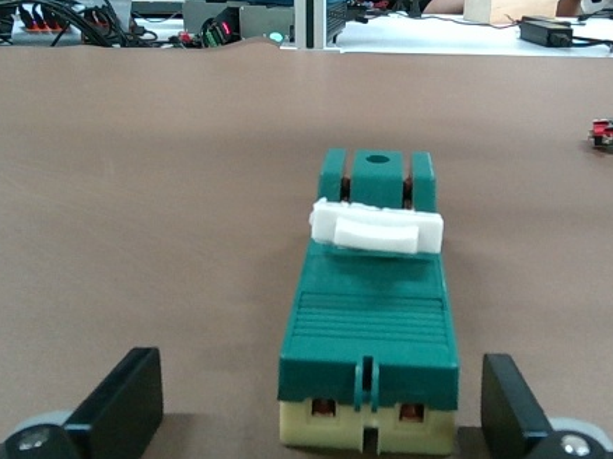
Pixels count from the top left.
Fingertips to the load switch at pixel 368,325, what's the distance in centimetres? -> about 3.8 cm
